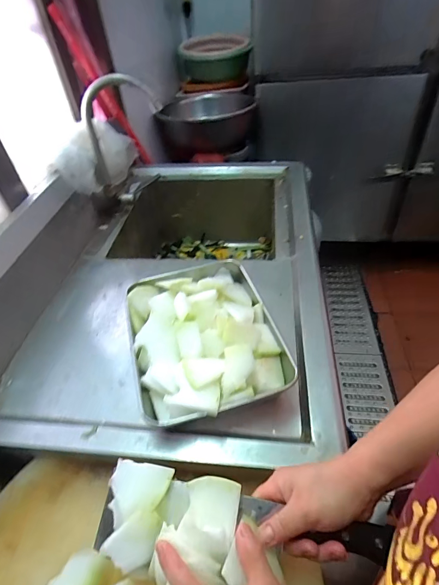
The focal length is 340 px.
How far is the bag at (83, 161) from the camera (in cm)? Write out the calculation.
Opposite edges: (116, 130), (71, 188)
Physical size ≈ 15.8 cm
Size in the image = √((116 - 71)² + (188 - 130)²) = 73 px
Depth = focal length × physical size / size in the image = 340 × 15.8 / 73 = 73.6 cm
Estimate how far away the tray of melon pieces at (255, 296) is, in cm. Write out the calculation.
Opposite edges: (138, 398), (291, 354)
Physical size ≈ 22.9 cm
Size in the image = √((291 - 138)² + (398 - 354)²) = 159 px
Depth = focal length × physical size / size in the image = 340 × 22.9 / 159 = 49.0 cm
